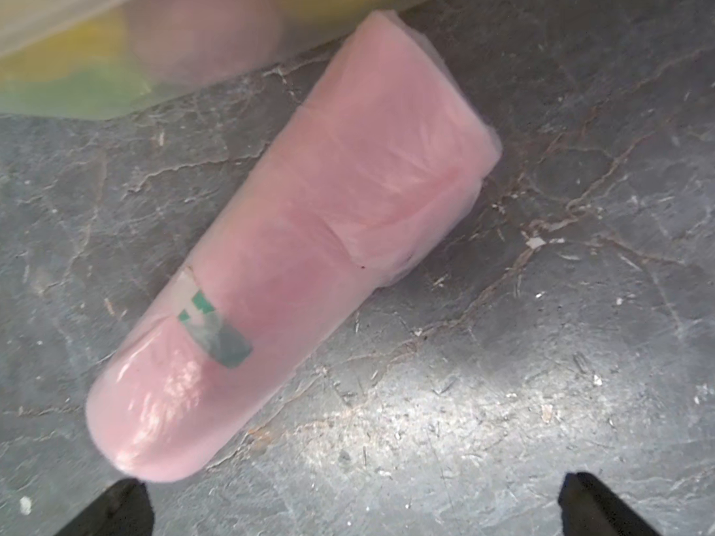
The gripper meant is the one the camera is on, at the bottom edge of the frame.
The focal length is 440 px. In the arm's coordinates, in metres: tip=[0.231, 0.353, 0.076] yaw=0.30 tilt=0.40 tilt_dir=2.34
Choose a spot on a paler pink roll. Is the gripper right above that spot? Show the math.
Paler pink roll: at (362, 184)
Spot straight below the gripper: (388, 392)
Error right in the image ≈ -0.002 m
Error up in the image ≈ 0.068 m
Image right, in the arm's axes = (cos(yaw), sin(yaw)) = (cos(0.30), sin(0.30)) = (0.955, 0.296)
Image up, in the arm's axes = (-sin(yaw), cos(yaw)) = (-0.296, 0.955)
Move = error right · image right + error up · image up = -0.002 · (0.955, 0.296) + 0.068 · (-0.296, 0.955) = (-0.022, 0.064) m
Goal = tip + move = (0.231, 0.353) + (-0.022, 0.064) = (0.209, 0.417) m
Distance to move = √((-0.022)² + 0.064²) = 0.068 m
Lined up (within 0.02 m)? 0.068 ≥ 0.02, so no
